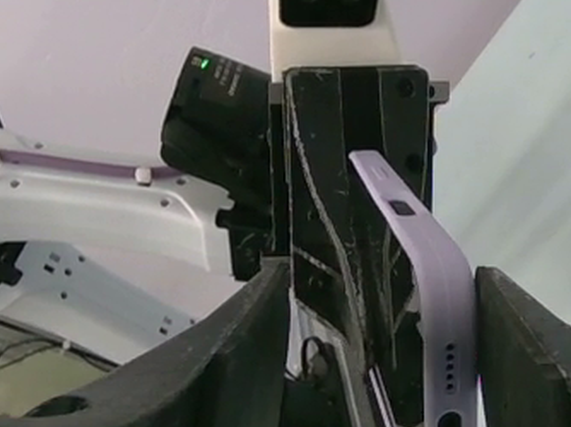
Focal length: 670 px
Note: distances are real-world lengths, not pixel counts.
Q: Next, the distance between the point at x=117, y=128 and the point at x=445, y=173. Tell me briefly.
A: About 40.0 centimetres apart.
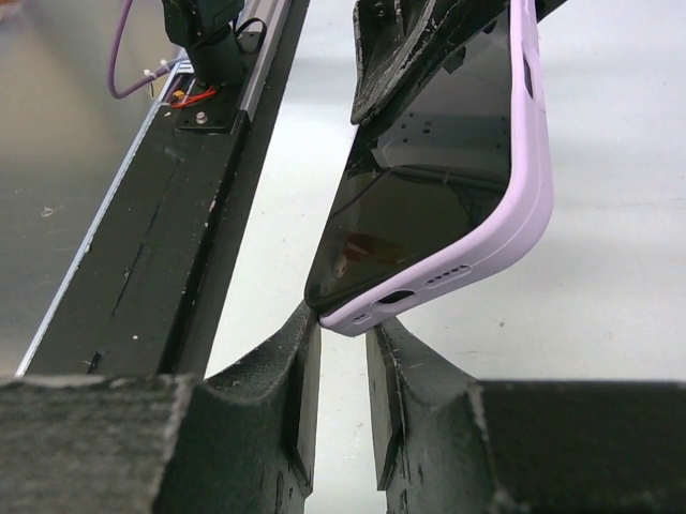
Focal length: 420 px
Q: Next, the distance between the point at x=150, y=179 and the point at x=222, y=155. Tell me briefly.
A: About 8.5 centimetres apart.
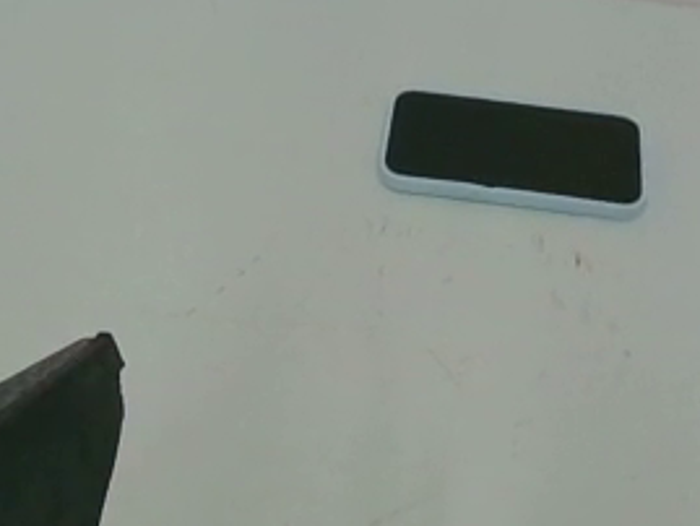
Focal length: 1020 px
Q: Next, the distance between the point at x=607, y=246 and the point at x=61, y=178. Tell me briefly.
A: About 30.0 centimetres apart.
